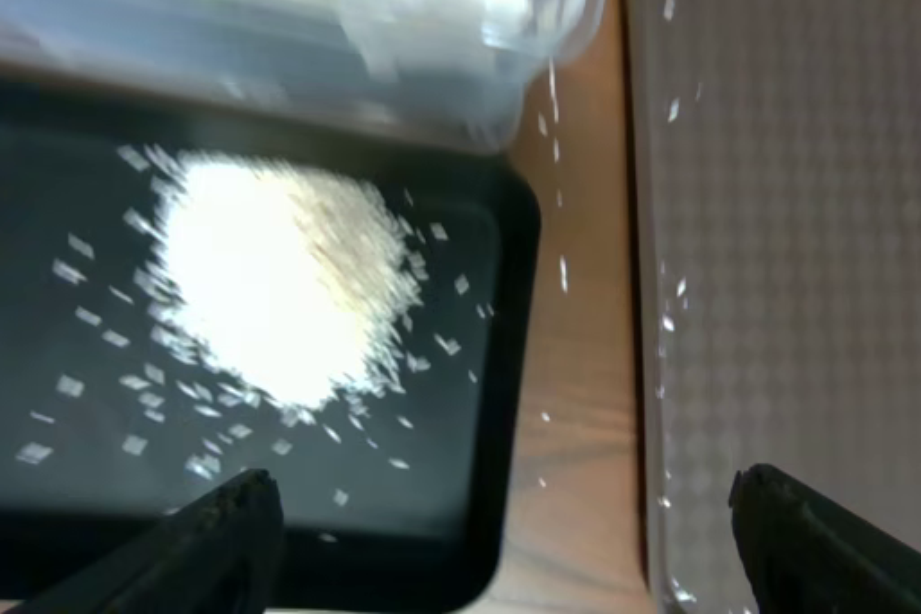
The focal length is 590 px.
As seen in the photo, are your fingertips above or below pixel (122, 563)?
above
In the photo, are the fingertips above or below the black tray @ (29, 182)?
below
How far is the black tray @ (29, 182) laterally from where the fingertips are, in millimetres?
left by 203
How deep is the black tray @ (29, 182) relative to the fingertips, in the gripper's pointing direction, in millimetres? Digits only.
171
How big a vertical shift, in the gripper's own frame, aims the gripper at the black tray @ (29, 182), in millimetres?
up by 6
